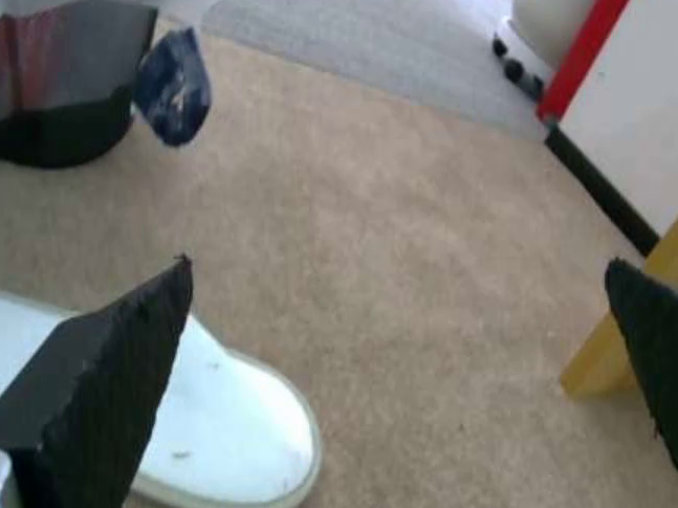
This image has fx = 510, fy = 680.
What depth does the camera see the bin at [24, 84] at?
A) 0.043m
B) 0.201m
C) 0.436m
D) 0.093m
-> C) 0.436m
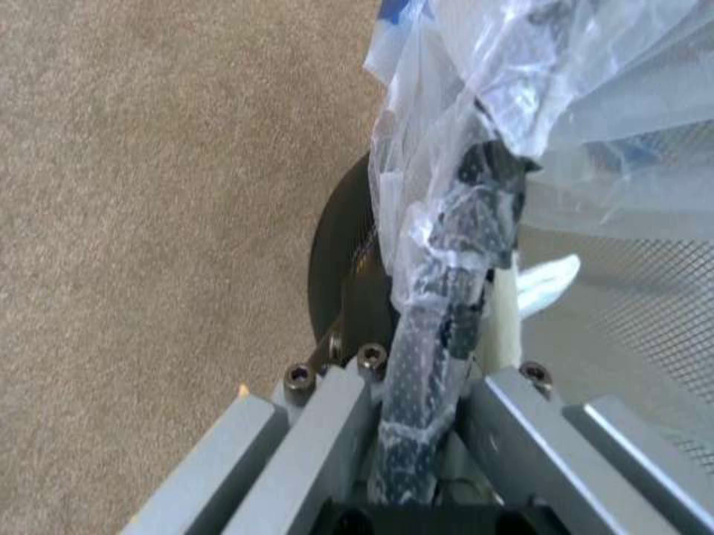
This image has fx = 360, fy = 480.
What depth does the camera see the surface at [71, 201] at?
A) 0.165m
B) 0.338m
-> B) 0.338m
